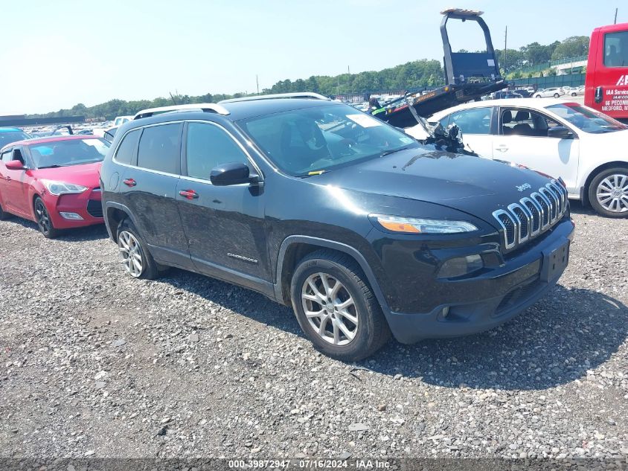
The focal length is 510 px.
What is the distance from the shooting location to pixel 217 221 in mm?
4218

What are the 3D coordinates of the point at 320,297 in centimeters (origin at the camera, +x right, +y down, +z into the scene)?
(5, 44, 363)

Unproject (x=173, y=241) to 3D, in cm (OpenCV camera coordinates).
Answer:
(-134, 6, 485)

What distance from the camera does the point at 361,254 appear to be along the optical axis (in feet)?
10.7

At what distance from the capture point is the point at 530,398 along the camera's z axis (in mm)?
3067

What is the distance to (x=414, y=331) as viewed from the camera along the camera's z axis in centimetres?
323

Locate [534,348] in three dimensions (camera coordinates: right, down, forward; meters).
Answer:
(1.56, 0.80, 3.58)

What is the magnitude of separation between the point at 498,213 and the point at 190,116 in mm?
2869

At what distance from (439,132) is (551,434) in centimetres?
301

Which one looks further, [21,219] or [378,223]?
[21,219]

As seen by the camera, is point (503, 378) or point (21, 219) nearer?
point (503, 378)

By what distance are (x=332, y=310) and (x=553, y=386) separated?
1.49 metres

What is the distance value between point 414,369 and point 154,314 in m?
2.63

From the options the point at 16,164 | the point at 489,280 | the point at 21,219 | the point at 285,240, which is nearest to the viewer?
the point at 489,280

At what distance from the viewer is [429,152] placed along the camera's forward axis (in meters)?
4.42

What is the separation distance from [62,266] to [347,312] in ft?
15.5

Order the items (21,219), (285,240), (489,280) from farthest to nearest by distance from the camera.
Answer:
(21,219) → (285,240) → (489,280)

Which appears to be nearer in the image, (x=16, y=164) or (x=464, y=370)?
(x=464, y=370)

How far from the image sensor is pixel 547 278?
137 inches

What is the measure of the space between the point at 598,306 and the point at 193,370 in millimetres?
3275

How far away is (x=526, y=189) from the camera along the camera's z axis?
358cm

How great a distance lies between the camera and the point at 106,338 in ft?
14.7

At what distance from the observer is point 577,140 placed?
22.8ft
